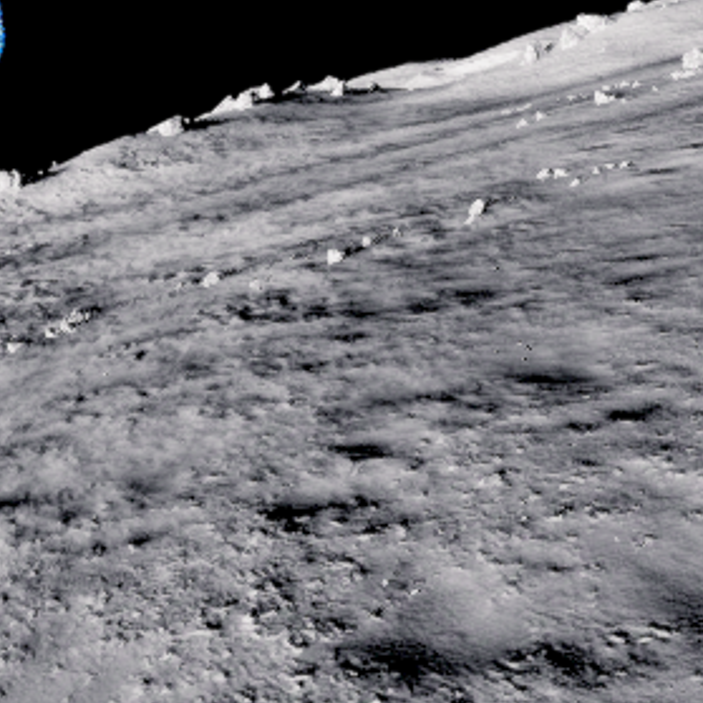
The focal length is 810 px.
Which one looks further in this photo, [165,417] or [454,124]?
[454,124]

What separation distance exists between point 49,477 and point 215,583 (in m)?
4.09

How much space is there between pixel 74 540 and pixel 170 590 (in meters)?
1.76

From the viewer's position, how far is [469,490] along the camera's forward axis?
20.4ft

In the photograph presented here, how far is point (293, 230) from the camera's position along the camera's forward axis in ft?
85.6

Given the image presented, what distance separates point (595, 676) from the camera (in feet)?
13.6

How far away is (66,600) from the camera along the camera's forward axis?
6.24 m

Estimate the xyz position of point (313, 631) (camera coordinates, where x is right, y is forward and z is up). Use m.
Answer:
(-0.24, 5.06, -1.62)

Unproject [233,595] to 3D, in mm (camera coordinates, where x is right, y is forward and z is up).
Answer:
(-820, 5679, -1612)

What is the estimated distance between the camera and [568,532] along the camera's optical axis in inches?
211

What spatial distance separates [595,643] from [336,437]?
3914 millimetres

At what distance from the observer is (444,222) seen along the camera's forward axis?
62.4ft

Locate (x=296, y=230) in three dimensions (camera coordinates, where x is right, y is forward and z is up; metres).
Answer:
(-1.85, 25.89, 4.03)

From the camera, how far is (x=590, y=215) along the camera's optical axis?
49.4ft

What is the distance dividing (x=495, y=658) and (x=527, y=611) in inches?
15.9

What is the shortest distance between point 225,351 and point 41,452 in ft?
11.3

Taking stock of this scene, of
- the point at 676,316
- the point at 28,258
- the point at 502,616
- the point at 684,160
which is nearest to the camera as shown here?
the point at 502,616

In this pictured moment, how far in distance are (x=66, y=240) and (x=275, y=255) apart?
101 feet

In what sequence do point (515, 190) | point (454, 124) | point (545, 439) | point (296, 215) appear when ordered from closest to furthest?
1. point (545, 439)
2. point (515, 190)
3. point (296, 215)
4. point (454, 124)

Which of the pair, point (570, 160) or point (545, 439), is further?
point (570, 160)

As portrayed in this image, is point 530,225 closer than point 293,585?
No

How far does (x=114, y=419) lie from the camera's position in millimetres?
10743

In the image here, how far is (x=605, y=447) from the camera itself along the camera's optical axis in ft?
20.7
